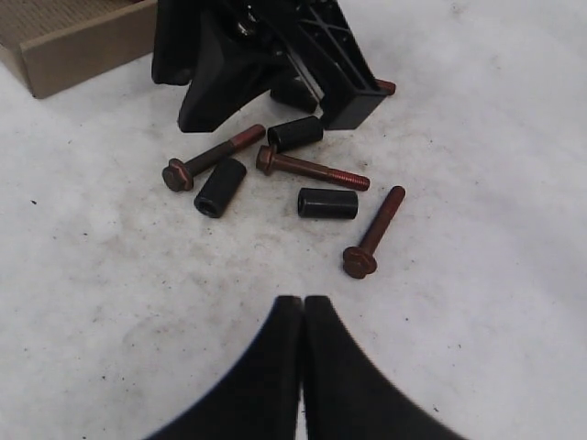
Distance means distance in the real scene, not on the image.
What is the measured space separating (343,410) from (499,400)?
21.4 centimetres

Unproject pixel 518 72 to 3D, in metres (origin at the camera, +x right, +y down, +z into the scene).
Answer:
(0.194, -0.110, 0.396)

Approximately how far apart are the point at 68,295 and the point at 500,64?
37.5cm

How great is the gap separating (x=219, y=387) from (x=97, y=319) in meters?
0.168

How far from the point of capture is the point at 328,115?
0.164 meters

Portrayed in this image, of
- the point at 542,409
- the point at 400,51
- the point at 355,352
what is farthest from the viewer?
the point at 400,51

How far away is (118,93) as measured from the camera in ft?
0.959

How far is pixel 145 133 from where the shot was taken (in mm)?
281

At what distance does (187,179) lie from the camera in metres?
0.254

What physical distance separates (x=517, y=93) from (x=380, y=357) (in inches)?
10.39

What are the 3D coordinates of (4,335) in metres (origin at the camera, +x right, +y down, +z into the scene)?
(-0.131, 0.062, 0.207)

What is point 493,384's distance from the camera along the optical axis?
0.245 metres

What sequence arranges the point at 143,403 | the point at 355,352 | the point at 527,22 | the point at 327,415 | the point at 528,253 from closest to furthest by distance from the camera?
the point at 327,415 < the point at 355,352 < the point at 143,403 < the point at 528,253 < the point at 527,22

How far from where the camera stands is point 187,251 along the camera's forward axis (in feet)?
0.809

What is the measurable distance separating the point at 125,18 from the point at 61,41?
1.59 inches

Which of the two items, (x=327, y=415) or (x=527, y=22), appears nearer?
(x=327, y=415)

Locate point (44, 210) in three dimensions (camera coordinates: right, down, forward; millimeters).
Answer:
(-132, 5, 241)

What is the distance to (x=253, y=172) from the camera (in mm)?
283

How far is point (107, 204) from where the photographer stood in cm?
25.1

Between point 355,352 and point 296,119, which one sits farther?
point 296,119

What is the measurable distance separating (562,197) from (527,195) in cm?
2.9

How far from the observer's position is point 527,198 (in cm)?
32.1

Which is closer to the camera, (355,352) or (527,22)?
(355,352)
